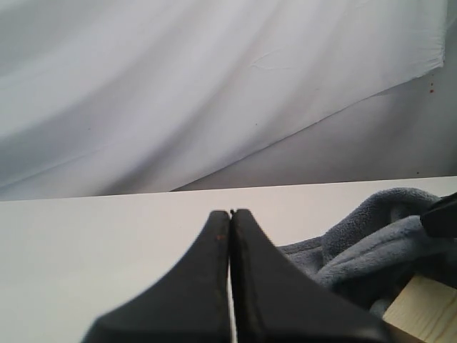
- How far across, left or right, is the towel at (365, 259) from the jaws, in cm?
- The horizontal offset in the image from the tool tip to the towel at (365, 259) is 9.1 cm right.
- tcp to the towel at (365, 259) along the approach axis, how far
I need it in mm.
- Along the tool axis, the towel at (365, 259) sits beyond the tool tip by 97 mm.
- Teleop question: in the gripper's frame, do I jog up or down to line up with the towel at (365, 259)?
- For pointing at the towel at (365, 259), the required vertical shift in gripper coordinates is down.
